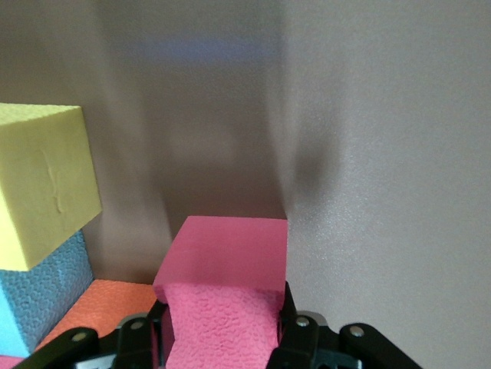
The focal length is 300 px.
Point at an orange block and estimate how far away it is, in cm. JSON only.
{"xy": [108, 301], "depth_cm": 18.7}
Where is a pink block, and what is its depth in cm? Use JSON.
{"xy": [220, 277], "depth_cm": 12.3}
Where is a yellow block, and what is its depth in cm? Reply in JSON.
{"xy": [48, 184], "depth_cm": 13.8}
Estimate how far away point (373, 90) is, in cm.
14.4
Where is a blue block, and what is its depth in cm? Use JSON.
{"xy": [38, 296], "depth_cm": 15.5}
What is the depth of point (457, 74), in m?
0.14
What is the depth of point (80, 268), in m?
0.19
